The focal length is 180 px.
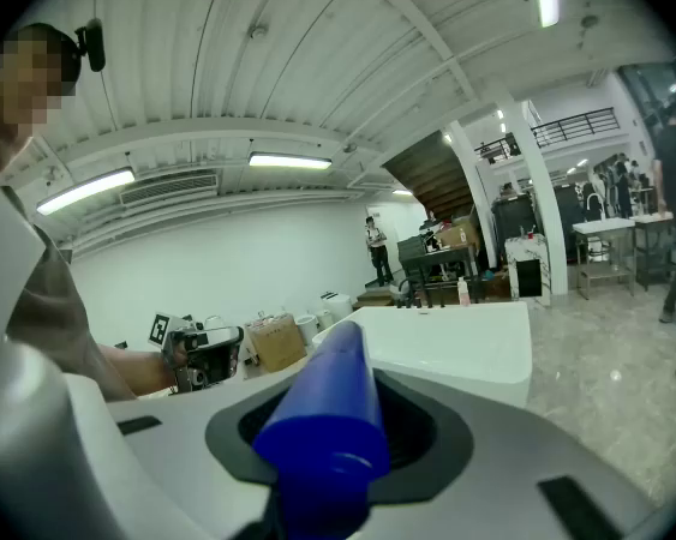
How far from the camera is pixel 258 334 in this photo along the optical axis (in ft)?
6.570

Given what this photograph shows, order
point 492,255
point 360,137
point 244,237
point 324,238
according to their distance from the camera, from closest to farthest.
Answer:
point 492,255, point 360,137, point 244,237, point 324,238

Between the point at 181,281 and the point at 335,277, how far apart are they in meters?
2.794

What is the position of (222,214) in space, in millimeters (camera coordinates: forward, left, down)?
(2629, 1877, -930)

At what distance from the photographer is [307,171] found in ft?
9.966

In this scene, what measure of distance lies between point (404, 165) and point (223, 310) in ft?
13.566

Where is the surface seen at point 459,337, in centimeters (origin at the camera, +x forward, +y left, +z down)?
(110.8, -87.7, 48.2)

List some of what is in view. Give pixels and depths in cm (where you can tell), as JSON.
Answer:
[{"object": "bathtub", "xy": [458, 341], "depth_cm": 111.8}, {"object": "blue bottle", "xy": [322, 430]}]

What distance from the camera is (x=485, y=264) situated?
2.441 metres

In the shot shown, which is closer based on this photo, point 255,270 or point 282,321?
point 282,321

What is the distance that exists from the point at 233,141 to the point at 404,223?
520.3 centimetres

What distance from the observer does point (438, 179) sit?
3257mm

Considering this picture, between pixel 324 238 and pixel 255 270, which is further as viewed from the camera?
pixel 324 238

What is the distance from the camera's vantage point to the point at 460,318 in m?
1.096

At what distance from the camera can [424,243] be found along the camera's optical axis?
2.848 metres

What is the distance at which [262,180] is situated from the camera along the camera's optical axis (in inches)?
111.28

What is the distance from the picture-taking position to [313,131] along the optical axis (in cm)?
193.3

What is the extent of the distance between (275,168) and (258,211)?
0.850m
